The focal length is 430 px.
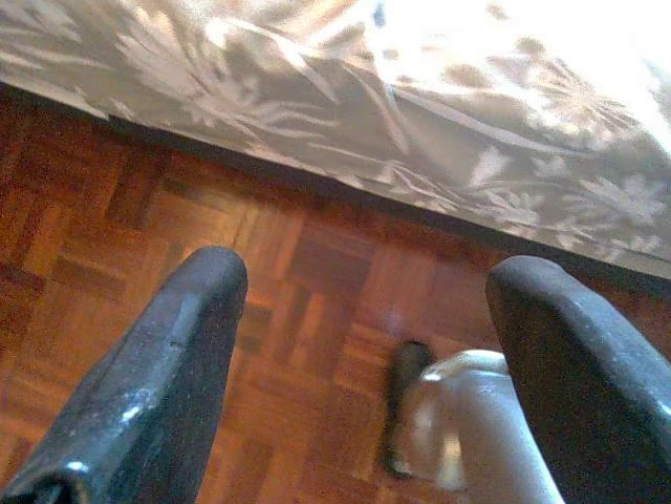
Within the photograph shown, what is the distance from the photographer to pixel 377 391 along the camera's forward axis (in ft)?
2.20

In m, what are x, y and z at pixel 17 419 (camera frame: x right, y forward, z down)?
(-0.526, 0.693, 0.279)

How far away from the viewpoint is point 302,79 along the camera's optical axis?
335 millimetres

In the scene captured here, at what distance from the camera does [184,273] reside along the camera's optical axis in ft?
0.27

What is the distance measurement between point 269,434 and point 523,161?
54.9 centimetres

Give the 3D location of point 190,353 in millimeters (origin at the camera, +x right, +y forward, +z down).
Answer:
(-22, 64, 16)

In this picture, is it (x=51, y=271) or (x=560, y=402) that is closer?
(x=560, y=402)

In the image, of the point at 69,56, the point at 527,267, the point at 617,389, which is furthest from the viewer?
the point at 69,56

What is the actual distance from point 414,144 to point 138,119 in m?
0.34

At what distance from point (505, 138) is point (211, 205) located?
0.50 metres

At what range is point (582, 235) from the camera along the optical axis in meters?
0.47

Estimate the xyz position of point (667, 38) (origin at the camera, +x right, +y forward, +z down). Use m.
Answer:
(0.218, 0.274, -0.139)

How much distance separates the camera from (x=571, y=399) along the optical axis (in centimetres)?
6.9

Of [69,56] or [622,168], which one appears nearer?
[622,168]

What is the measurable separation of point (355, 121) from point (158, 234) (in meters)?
0.46

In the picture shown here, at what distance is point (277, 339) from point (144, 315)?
0.63 metres

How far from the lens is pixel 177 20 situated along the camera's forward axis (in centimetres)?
31.7

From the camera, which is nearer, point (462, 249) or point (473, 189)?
point (473, 189)

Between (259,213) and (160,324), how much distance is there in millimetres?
648

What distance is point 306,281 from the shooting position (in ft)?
2.26

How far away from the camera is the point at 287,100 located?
0.37m

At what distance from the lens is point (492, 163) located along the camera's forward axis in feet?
1.24

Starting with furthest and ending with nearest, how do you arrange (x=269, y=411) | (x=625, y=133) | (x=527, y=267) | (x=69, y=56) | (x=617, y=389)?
(x=269, y=411), (x=69, y=56), (x=625, y=133), (x=527, y=267), (x=617, y=389)
